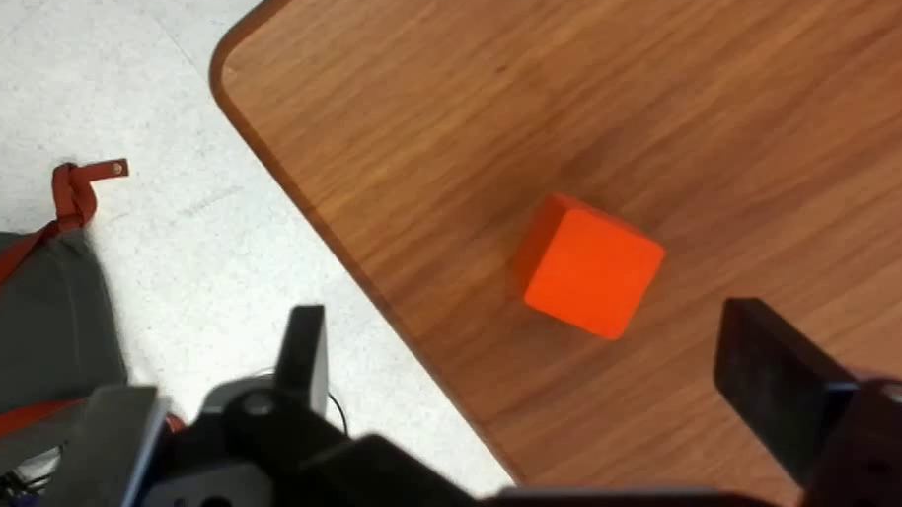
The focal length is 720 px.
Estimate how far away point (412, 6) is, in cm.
20.7
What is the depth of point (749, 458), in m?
0.243
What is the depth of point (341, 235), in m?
0.227
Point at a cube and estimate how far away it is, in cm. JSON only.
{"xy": [596, 275], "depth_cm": 19.2}
